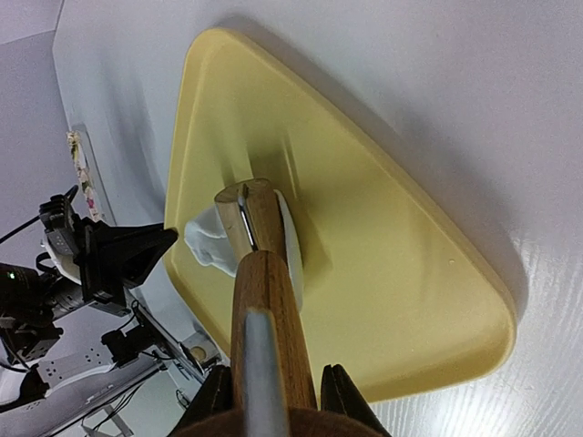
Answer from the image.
The depth at the spot at pixel (76, 182) is 27.4 inches.
The depth at the spot at pixel (272, 66) is 4.9 inches.
The depth at the spot at pixel (176, 45) is 6.8 inches.
The depth at the spot at pixel (444, 66) is 3.2 inches.
The depth at the spot at pixel (464, 129) is 3.4 inches.
The depth at the spot at pixel (286, 253) is 5.6 inches.
Straight-line distance, the spot at pixel (286, 253) to the spot at pixel (464, 129): 3.6 inches.
